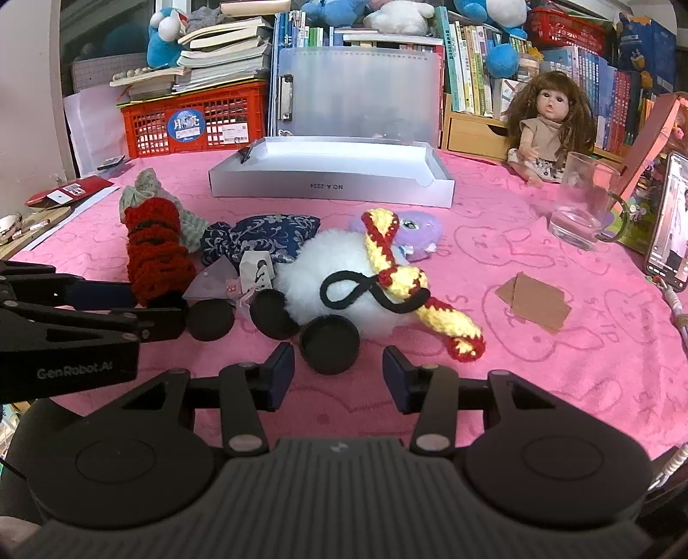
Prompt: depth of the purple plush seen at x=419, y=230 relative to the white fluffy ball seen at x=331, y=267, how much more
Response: about 5.5 centimeters

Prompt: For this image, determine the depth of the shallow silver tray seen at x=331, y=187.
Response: about 36.2 centimeters

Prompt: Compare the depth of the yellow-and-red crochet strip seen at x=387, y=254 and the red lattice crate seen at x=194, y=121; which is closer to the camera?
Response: the yellow-and-red crochet strip

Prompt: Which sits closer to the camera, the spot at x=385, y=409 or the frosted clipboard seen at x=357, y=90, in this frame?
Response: the spot at x=385, y=409

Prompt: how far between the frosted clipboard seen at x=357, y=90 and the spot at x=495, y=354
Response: about 56.4 centimeters

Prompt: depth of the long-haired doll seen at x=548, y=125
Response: about 46.7 centimeters

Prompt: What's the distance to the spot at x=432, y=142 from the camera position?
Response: about 58.7 centimeters

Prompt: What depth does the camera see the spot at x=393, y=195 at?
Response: about 35.9 centimeters

